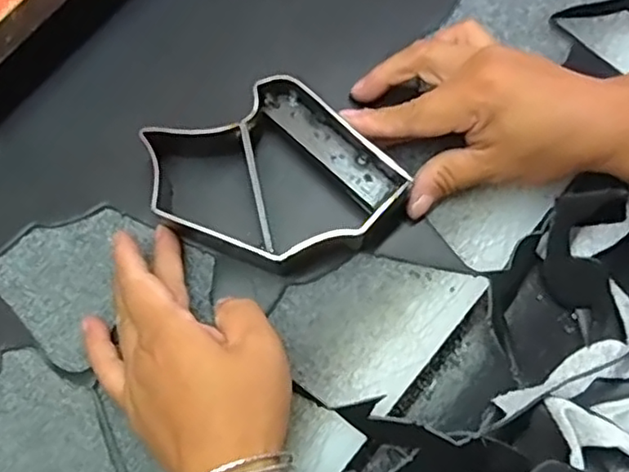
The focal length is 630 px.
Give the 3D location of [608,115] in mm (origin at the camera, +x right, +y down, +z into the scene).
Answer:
(150, -61, 334)

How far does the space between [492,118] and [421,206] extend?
0.061m

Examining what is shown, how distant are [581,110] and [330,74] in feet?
0.598

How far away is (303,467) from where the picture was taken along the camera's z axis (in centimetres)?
33.0

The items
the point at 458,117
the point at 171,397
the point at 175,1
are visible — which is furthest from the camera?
the point at 175,1

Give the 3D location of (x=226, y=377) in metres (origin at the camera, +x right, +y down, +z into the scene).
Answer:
(-0.041, 0.066, 0.288)

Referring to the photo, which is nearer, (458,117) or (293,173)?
(458,117)

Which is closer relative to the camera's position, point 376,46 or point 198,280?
point 198,280

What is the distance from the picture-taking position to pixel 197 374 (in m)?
0.289

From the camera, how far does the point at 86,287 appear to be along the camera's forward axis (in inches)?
14.35

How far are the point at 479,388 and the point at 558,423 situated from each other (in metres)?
0.050

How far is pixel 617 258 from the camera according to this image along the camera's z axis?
1.330ft

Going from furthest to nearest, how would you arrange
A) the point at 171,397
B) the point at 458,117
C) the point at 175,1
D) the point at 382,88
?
the point at 175,1 → the point at 382,88 → the point at 458,117 → the point at 171,397

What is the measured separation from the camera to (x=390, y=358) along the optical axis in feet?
1.151

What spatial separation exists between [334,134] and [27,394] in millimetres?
231

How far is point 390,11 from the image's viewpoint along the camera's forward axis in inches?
18.07

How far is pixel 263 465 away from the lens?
0.914ft

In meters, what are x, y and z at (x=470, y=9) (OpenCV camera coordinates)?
(0.102, -0.149, 0.427)

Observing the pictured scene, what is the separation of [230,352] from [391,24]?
0.278 meters

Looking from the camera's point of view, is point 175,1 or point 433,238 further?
point 175,1

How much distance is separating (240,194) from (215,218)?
2.1 cm

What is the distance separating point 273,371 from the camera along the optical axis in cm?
29.7

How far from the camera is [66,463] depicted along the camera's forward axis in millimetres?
332
